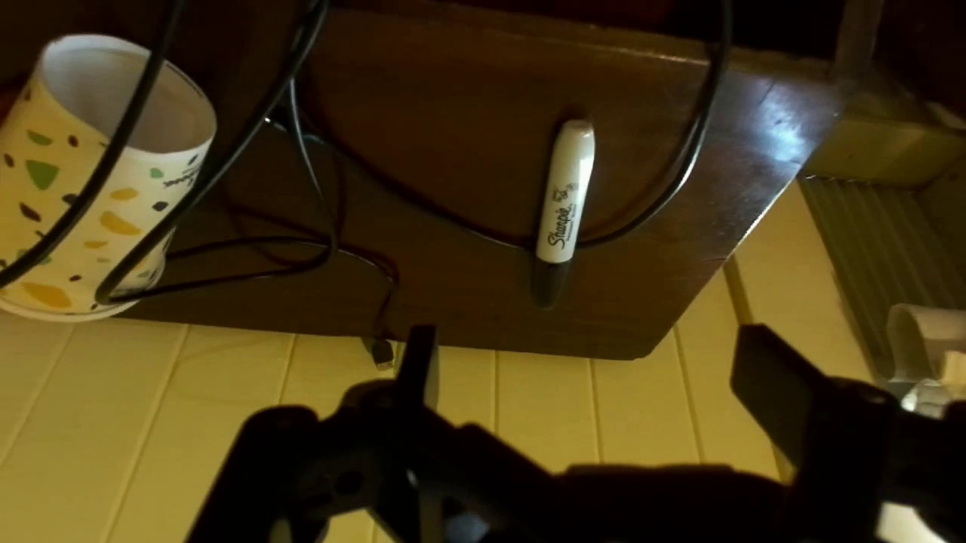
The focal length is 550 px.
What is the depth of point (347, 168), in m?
0.29
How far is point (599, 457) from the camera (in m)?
0.44
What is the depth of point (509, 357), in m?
0.47
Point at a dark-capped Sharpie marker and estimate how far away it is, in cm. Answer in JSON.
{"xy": [562, 197], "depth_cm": 28.4}
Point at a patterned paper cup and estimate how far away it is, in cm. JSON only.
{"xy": [136, 207], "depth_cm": 22.5}
